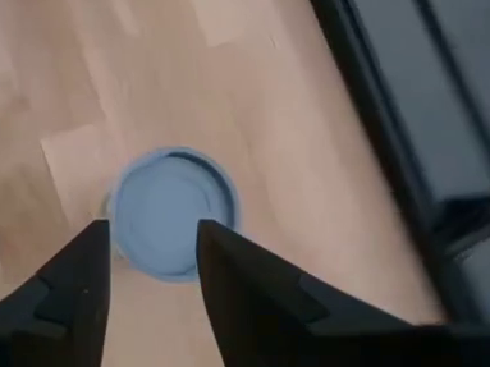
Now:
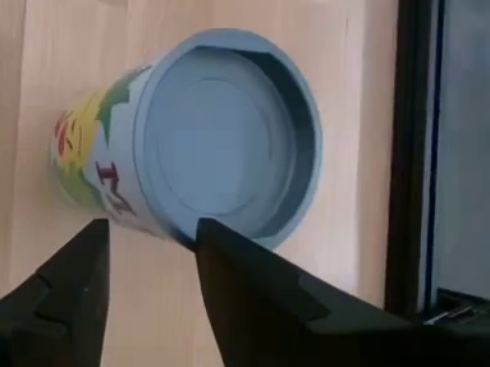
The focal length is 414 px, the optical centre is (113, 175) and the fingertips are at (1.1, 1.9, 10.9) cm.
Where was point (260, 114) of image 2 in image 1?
[201, 190]
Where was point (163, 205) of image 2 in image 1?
[145, 262]
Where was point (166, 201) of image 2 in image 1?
[147, 259]
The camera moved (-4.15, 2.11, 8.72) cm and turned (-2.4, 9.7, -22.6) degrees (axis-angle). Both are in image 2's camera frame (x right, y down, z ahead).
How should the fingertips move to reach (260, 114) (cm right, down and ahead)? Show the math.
In image 1: (201, 190)
Lens distortion: small
Without the rotation = (201, 190) rotated by (2.4, -9.7, 22.6) degrees = (122, 191)
Disparity in x = 122 - 260 = -138 px
Pixels from centre = 122 - 113 = 9 px
Depth = (focal length * move right - pixels from centre * move ahead) / disparity = (414 * (-4.15) - 9 * 8.72) / (-138) = (-1718.1 - 78.48) / (-138) = -1796.58 / (-138) = 13.0 cm
Right of the camera = (x - centre x) * depth / focal length = (260 - 113) * 13.0 / 414 = 4.6 cm
Down from the camera = (y - centre y) * depth / focal length = (114 - 175) * 13.0 / 414 = -1.9 cm
From the fingertips = (right, down, depth) - fingertips = (4.6, -1.9, 13.0) - (1.1, 1.9, 10.9) = (3.5, -3.8, 2.1) cm
Between the fingers? no
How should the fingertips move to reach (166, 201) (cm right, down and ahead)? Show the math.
In image 1: (147, 259)
Lens distortion: small
Without the rotation = (147, 259) rotated by (2.4, -9.7, 22.6) degrees = (47, 235)
Disparity in x = 47 - 166 = -119 px
Pixels from centre = 47 - 113 = -66 px
Depth = (focal length * move right - pixels from centre * move ahead) / disparity = (414 * (-4.15) - (-66) * 8.72) / (-119) = (-1718.1 - (-575.52)) / (-119) = -1142.58 / (-119) = 9.6 cm
Right of the camera = (x - centre x) * depth / focal length = (166 - 113) * 9.6 / 414 = 1.2 cm
Down from the camera = (y - centre y) * depth / focal length = (201 - 175) * 9.6 / 414 = 0.6 cm
From the fingertips = (right, down, depth) - fingertips = (1.2, 0.6, 9.6) - (1.1, 1.9, 10.9) = (0.1, -1.3, -1.3) cm
Between the fingers? maybe
